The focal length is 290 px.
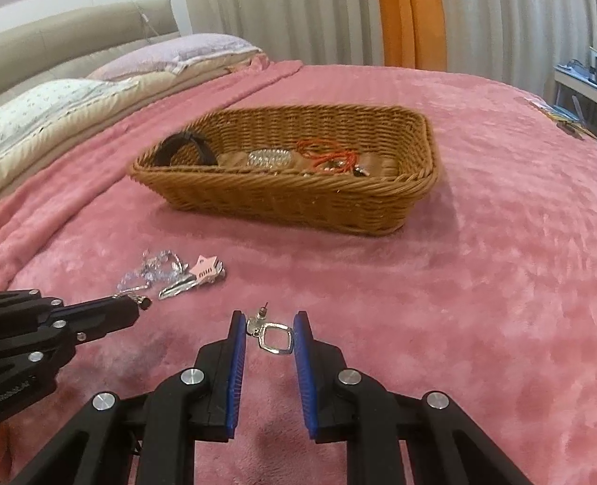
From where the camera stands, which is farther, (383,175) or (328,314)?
(383,175)

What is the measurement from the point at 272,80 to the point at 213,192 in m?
0.794

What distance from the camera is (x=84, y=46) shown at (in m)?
0.801

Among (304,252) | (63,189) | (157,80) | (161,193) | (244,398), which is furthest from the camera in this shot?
(157,80)

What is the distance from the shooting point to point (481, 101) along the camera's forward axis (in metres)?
0.597

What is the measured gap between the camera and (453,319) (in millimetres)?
156

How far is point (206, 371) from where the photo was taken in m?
0.081

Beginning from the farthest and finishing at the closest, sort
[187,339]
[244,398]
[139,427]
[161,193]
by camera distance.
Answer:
[161,193]
[187,339]
[244,398]
[139,427]

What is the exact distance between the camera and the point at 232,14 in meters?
1.586

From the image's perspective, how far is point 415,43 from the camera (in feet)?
4.625

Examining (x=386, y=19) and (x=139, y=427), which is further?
(x=386, y=19)

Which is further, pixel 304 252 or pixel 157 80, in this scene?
pixel 157 80

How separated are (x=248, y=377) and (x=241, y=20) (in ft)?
7.359

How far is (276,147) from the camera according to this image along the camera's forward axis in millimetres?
355

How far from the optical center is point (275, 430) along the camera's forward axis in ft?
0.389

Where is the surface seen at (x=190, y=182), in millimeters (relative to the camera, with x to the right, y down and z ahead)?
(-85, -49, 217)

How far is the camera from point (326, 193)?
191mm

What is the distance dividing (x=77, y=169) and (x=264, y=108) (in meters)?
0.368

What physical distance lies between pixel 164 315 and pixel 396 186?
173 mm

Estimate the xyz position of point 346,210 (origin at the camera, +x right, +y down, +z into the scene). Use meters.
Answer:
(0.034, -0.023, 0.205)

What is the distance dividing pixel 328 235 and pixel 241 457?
6.69 inches

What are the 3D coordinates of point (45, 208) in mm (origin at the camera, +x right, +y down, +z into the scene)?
(-393, -58, 327)

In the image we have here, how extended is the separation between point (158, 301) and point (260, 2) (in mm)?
2133
